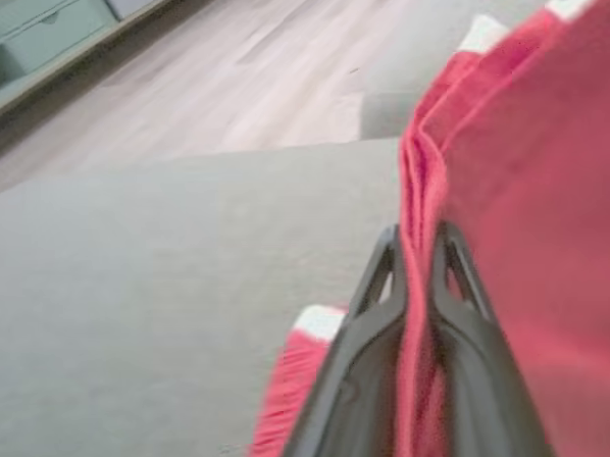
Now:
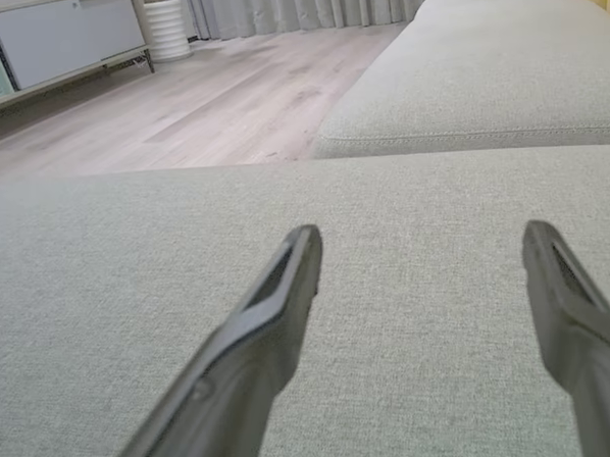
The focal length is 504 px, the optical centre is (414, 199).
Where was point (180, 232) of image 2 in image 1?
[155, 303]
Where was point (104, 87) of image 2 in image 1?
[200, 2]
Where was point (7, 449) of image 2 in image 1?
out of view
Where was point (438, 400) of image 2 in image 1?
out of view
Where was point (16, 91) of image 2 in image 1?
[119, 22]
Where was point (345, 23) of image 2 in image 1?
out of view
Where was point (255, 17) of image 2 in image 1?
out of view
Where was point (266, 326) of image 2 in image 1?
on the gripper
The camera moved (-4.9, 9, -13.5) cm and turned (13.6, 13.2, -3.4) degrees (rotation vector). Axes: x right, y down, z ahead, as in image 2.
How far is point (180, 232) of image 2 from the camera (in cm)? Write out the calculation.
Match in image 1: (155, 303)
Lens distortion: small
Corrected for the turn = (155, 303) rotated by (-13.6, -13.2, 3.4) degrees = (-61, 445)
Shift in x = -61 − 180 = -241 px
Pixels from centre = -61 − 414 = -475 px
Depth = (focal length × move right − pixels from centre × move ahead) ÷ shift = (504 × (-4.9) − (-475) × (-13.5)) ÷ (-241) = (-2469.6 − 6412.5) ÷ (-241) = -8882.1 ÷ (-241) = 36.9 cm
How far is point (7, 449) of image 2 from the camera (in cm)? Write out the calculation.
Match in image 1: out of view, so can't triangulate
Estimated depth ≈ 22.2 cm
